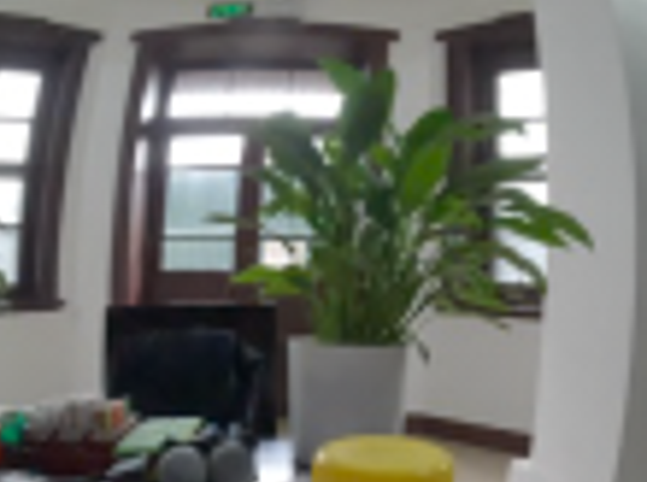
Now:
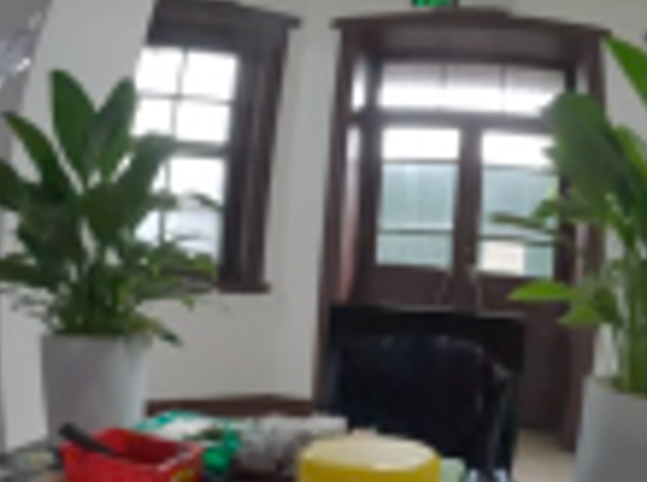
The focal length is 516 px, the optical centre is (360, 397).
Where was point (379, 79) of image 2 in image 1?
[170, 90]
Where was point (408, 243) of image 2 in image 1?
[194, 249]
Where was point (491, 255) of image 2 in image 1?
[272, 255]
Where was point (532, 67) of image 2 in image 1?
[318, 71]
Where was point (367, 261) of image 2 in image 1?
[154, 268]
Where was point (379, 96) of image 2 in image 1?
[168, 107]
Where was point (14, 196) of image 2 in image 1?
out of view
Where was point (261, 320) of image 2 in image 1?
[54, 332]
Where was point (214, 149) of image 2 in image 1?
[15, 168]
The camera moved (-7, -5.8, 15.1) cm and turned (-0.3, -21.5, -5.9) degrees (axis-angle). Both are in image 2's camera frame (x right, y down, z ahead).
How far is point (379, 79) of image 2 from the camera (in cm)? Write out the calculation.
Match in image 1: (170, 90)
Lens distortion: too large to triangulate
Depth by eye ≈ 334.8 cm
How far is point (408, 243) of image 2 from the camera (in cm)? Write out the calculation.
Match in image 1: (194, 249)
Lens distortion: too large to triangulate
Depth by eye ≈ 359.1 cm
